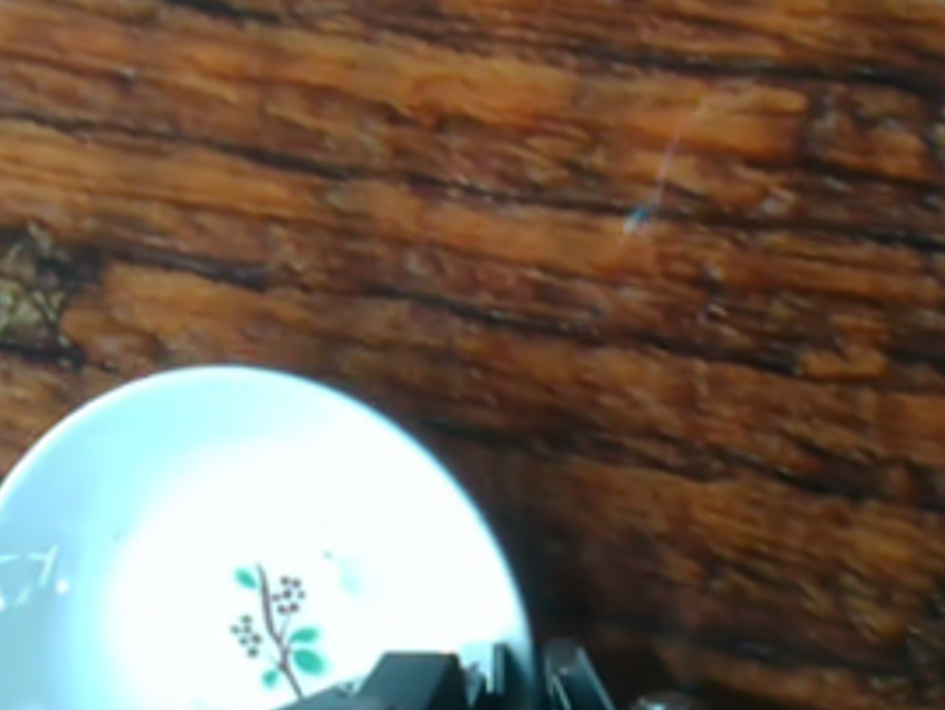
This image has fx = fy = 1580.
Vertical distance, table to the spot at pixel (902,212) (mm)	0
